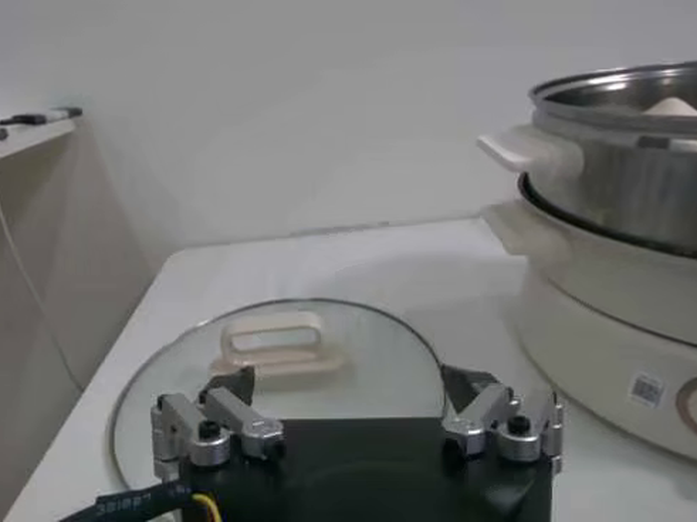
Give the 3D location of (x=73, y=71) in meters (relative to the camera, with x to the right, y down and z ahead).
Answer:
(-0.368, -0.253, 0.602)

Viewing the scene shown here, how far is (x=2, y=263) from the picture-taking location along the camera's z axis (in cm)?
70.4

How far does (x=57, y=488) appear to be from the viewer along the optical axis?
1.060 feet

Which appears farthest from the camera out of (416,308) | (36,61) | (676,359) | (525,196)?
(36,61)

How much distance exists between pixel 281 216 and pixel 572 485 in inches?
20.35

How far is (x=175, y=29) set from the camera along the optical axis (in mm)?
590

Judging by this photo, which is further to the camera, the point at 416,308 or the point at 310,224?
the point at 310,224

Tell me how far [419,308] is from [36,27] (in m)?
0.60

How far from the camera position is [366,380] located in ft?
1.32

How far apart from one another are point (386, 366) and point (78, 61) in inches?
22.05

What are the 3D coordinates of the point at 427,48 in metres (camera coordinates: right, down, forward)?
(0.104, -0.280, 0.623)

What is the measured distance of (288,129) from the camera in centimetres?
65.3

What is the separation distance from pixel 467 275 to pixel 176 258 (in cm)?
40.8

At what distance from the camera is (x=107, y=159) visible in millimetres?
652

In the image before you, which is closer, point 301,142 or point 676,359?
point 676,359

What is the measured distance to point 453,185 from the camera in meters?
0.70

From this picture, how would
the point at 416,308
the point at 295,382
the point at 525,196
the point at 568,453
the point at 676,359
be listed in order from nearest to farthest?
the point at 676,359 < the point at 568,453 < the point at 525,196 < the point at 295,382 < the point at 416,308

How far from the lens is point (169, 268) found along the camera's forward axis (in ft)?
2.10

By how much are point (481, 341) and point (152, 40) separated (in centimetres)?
54.6

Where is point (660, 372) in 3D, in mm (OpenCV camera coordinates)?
(188, 67, 288)

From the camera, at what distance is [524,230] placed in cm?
33.5

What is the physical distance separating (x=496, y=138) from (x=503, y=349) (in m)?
0.19

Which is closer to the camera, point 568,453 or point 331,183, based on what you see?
point 568,453
